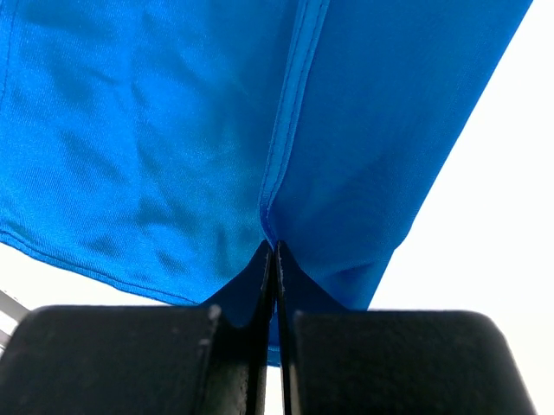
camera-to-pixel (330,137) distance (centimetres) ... 13.2
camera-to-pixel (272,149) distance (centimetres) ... 13.3
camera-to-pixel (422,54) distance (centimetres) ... 12.0
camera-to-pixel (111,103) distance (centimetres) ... 13.4
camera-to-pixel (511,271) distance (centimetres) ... 16.1
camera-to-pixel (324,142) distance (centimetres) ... 13.3
